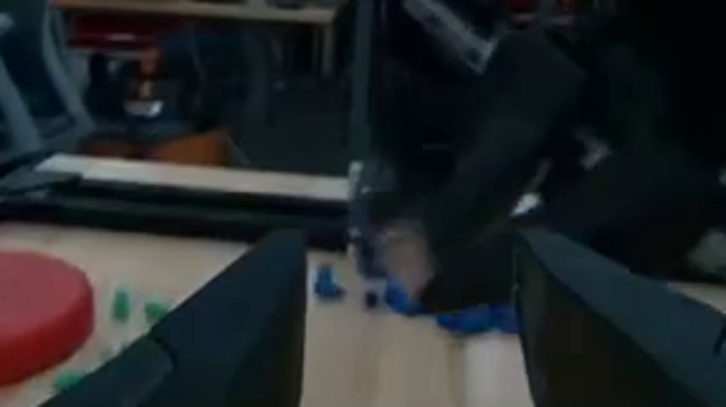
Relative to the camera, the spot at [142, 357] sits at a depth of 2.7 inches.
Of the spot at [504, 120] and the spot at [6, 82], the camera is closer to the spot at [504, 120].
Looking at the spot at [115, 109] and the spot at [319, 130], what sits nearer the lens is the spot at [115, 109].
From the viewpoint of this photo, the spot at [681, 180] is 8.8 inches away.
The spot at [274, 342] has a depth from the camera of 3.1 inches.
